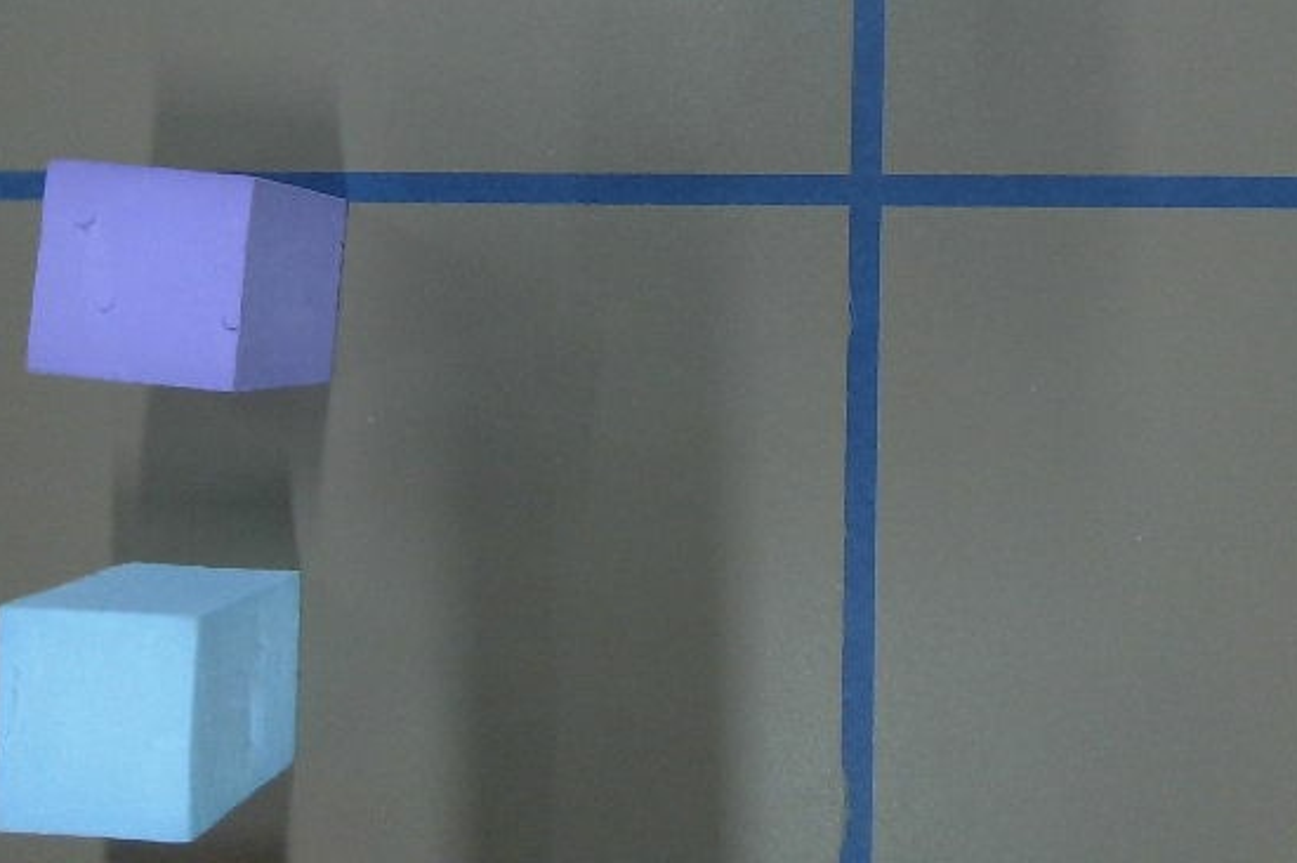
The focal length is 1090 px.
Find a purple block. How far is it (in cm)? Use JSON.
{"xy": [182, 279], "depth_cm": 30.0}
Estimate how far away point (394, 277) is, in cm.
35.8
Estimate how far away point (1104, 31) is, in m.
0.35
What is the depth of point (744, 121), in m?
0.35
